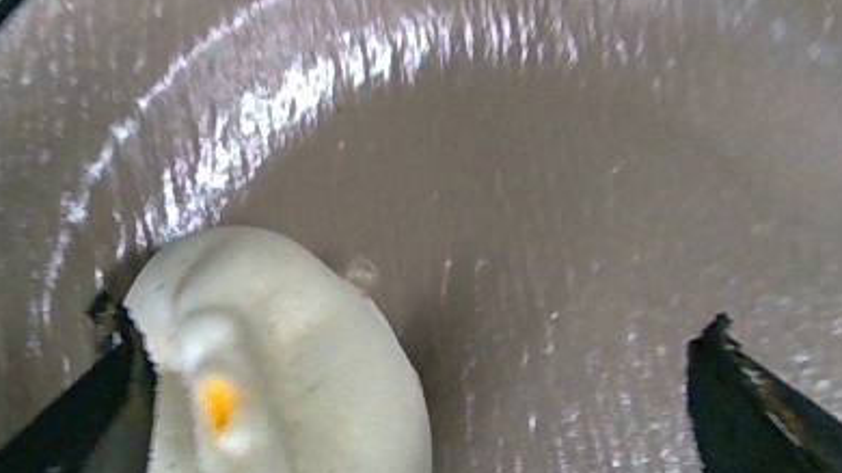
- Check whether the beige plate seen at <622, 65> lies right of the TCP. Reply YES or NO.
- YES
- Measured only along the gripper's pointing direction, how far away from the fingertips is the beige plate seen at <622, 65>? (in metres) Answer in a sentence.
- Looking down the gripper's axis, the fingertips are behind the beige plate seen at <622, 65> by 0.07 m.
